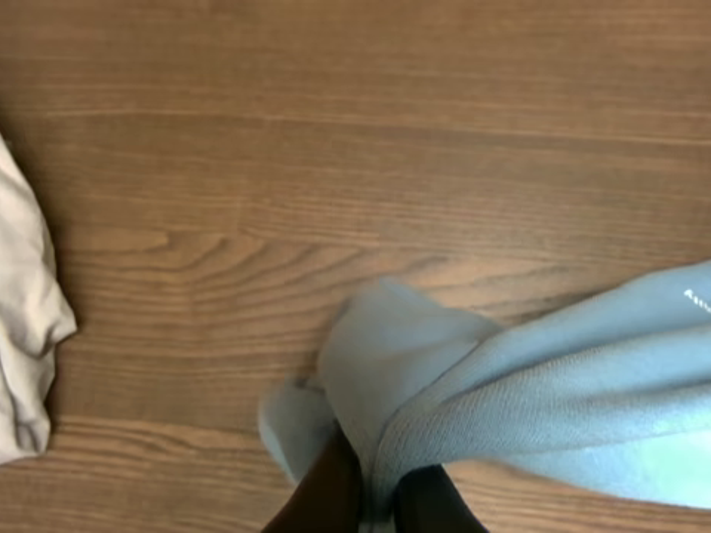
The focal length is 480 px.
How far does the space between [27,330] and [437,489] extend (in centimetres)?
30.2

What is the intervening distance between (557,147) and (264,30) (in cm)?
23.1

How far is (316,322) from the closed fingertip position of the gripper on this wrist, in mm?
219

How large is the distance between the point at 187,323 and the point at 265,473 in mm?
106

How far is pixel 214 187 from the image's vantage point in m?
0.336

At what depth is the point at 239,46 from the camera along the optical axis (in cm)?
35.9

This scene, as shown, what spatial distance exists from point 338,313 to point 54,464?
7.76 inches

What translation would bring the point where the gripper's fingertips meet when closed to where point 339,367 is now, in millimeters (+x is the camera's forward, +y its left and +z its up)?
(203, 13, -29)

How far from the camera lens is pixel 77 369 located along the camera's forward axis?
31.4cm

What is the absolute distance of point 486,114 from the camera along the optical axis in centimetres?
33.7

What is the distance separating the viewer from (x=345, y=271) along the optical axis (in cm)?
31.8

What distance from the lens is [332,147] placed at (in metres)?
0.338

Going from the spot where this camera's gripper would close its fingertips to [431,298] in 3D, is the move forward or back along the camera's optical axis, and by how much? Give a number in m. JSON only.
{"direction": "forward", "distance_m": 0.216}

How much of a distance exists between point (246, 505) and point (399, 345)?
133mm

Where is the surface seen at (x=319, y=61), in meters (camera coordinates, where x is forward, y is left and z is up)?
(0.353, 0.026, 0.150)

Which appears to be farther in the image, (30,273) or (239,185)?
(239,185)

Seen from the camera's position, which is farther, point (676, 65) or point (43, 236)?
point (676, 65)

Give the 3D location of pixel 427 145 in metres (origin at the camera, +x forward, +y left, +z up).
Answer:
(0.334, -0.050, 0.084)

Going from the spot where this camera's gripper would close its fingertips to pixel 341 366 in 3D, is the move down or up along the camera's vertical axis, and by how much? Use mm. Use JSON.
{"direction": "down", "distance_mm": 28}

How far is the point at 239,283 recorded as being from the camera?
321 millimetres

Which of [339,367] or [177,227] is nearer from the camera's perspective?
[339,367]

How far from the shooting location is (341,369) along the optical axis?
0.973 feet

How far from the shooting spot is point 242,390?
0.306m

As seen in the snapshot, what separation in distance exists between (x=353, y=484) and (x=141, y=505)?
0.283 meters

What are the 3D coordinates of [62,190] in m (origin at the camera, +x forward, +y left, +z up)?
(0.342, 0.202, 0.053)
